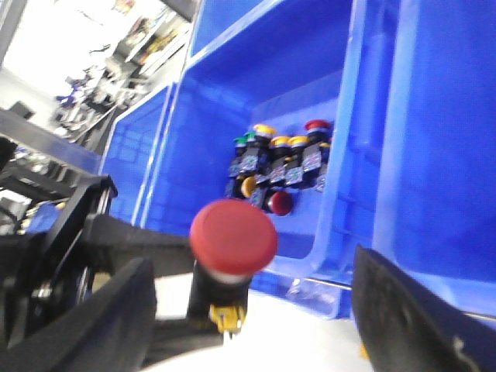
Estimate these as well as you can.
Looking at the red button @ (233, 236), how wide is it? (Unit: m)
0.038 metres
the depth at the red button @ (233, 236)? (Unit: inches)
6.4 inches
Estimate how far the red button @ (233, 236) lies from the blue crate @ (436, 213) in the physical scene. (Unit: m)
0.172 metres
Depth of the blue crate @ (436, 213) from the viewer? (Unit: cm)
26.6 centimetres
